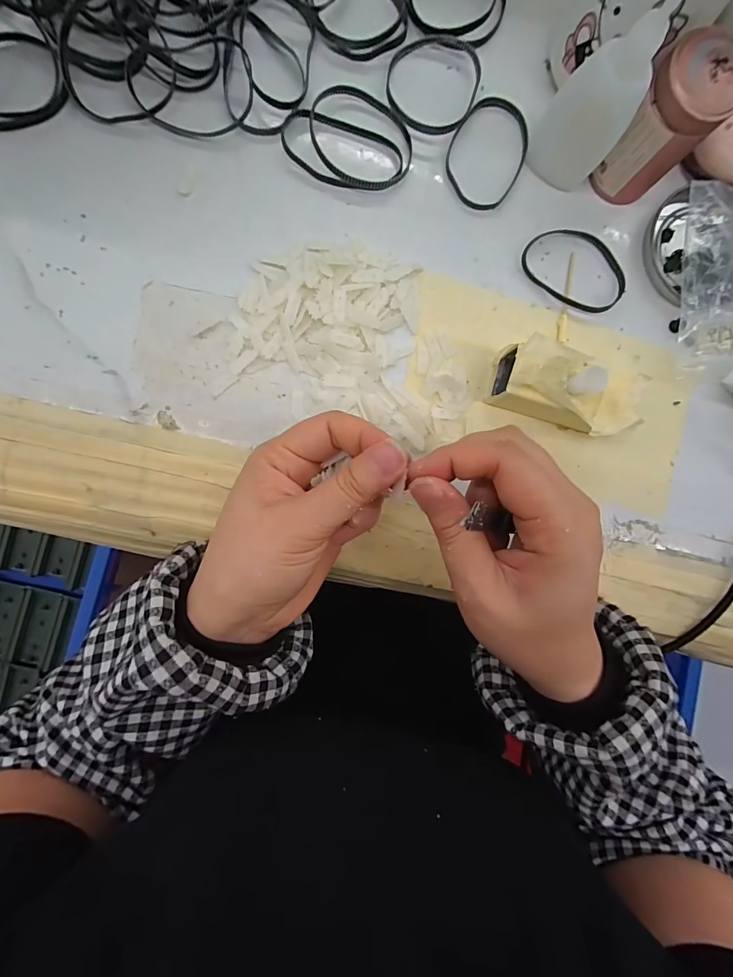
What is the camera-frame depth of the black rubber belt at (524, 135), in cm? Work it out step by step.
Edge pixels: (487, 96), (487, 211)
Real size parallel to the image plane ≈ 7.3 cm
Apparent size = 211 − 96 = 115 px
Focal length ≈ 400 px
Distance from the camera = focal length × real size / apparent size = 400 × 7.3 / 115 = 25.4 cm
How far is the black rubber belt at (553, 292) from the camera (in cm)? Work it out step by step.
Edge pixels: (523, 271), (623, 271)
Real size parallel to the image plane ≈ 6.5 cm
Apparent size = 623 − 523 = 100 px
Distance from the camera = focal length × real size / apparent size = 400 × 6.5 / 100 = 26.0 cm
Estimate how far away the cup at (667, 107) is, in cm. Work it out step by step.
Edge pixels: (727, 31), (621, 205)
Real size parallel to the image plane ≈ 11.8 cm
Apparent size = √((727 − 621)² + (205 − 31)²) = 204 px
Distance from the camera = focal length × real size / apparent size = 400 × 11.8 / 204 = 23.1 cm
